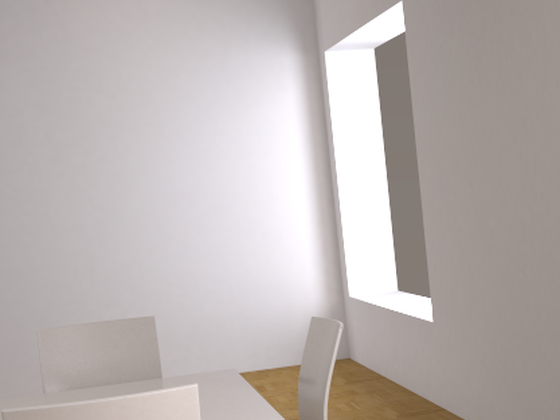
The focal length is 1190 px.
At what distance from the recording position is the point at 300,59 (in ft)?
31.5

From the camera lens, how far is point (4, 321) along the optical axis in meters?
9.22

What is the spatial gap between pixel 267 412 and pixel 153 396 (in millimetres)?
727

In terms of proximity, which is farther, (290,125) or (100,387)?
(290,125)

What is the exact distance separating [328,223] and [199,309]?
124 cm

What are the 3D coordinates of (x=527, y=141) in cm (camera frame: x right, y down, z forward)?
(111, -31, 532)

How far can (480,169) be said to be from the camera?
5.99 m

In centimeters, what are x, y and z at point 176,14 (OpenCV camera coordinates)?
(-79, -151, 943)

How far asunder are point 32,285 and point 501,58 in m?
4.88

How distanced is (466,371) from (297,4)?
4.05 metres

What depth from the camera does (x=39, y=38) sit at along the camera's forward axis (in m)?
9.27

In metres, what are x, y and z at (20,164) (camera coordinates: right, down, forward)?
(-1.94, -0.34, 9.25)

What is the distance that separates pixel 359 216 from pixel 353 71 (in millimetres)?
1142

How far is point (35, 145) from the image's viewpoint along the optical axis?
9262mm

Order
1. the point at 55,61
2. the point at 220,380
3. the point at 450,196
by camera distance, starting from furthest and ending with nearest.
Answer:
the point at 55,61, the point at 450,196, the point at 220,380

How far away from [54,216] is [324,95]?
2.29 m

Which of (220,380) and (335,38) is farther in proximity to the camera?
(335,38)

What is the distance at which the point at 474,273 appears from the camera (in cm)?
624

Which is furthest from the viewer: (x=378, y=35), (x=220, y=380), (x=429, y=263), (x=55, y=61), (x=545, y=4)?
(x=55, y=61)

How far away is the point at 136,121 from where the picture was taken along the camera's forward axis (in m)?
9.38

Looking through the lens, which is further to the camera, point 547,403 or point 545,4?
point 547,403

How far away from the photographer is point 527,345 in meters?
5.56

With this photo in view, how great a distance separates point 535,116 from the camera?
5.19 meters
